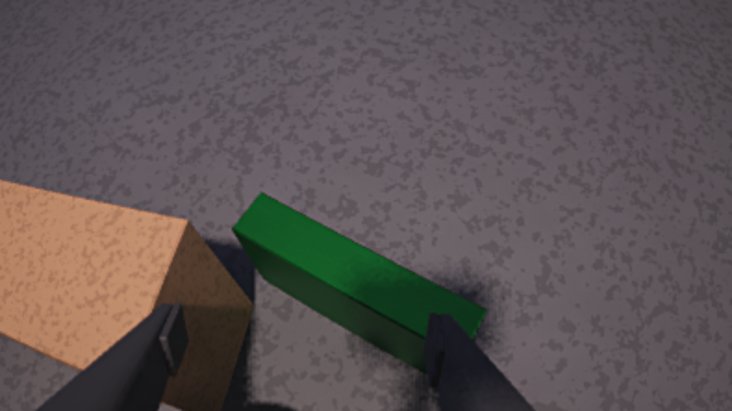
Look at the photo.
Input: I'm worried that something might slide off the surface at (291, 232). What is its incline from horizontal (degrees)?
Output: 0
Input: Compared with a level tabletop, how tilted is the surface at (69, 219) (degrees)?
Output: 0
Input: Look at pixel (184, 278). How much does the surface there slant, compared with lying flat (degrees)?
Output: 90
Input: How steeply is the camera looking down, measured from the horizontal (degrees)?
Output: 59
